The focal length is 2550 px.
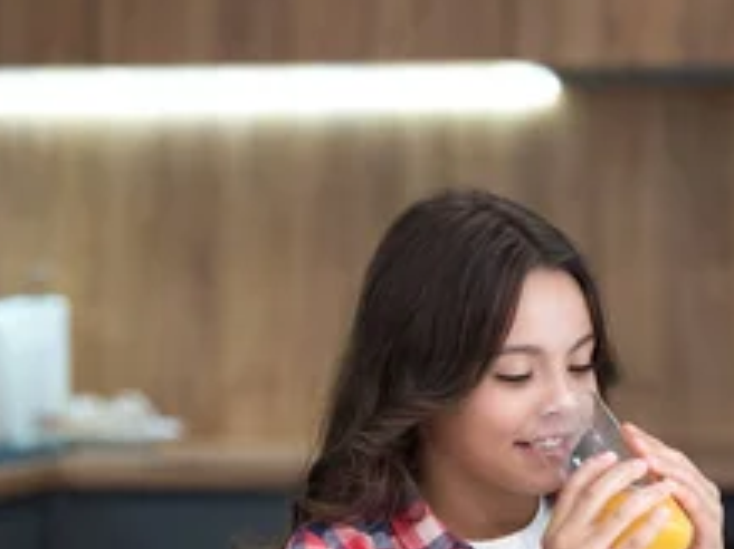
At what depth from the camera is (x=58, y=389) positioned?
4208 millimetres

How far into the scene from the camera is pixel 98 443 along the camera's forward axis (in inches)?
165

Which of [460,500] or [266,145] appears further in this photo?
[266,145]

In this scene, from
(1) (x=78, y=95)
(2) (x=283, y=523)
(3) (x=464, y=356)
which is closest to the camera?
(3) (x=464, y=356)

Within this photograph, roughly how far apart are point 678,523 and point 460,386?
24 cm

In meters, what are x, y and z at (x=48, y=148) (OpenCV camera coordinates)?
(-0.55, -0.22, 4.49)

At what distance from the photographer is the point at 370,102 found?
173 inches

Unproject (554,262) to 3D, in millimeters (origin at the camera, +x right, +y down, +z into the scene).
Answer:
(154, -10, 2091)

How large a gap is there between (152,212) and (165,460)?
2.29ft

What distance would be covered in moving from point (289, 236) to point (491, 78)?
0.44 m

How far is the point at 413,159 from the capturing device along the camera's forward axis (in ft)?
14.4

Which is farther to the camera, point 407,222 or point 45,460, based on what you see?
point 45,460

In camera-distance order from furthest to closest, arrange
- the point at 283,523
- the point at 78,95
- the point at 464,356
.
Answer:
1. the point at 78,95
2. the point at 283,523
3. the point at 464,356

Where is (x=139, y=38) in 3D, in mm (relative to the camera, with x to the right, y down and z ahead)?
(-368, -381, 4168)

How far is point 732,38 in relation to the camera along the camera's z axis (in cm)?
401

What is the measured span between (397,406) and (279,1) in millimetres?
2099

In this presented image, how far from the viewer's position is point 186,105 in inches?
176

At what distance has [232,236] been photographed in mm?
4444

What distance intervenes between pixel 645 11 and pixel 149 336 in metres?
1.06

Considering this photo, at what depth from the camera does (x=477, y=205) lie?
213cm

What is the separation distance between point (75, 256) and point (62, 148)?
189 mm

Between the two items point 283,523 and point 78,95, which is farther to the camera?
point 78,95

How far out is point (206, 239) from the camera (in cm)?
445
